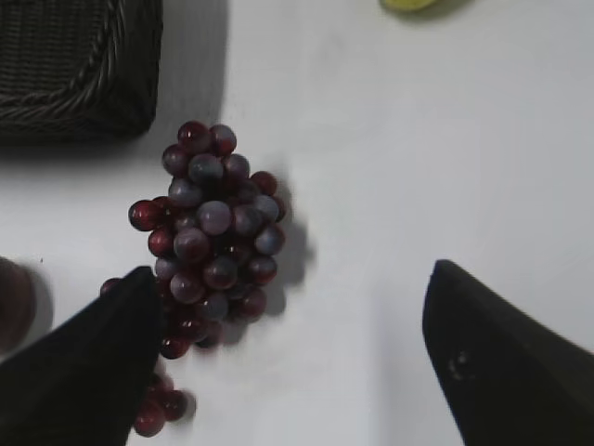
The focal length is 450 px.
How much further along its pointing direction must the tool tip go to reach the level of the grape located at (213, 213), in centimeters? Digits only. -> 12.0
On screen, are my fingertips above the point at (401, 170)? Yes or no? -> No.
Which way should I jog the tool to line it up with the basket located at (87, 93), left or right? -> left
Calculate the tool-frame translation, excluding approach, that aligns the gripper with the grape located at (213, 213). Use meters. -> 0.041 to the left; 0.030 down
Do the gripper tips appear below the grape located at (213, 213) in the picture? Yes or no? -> Yes.
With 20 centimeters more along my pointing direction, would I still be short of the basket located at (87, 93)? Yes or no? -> No.
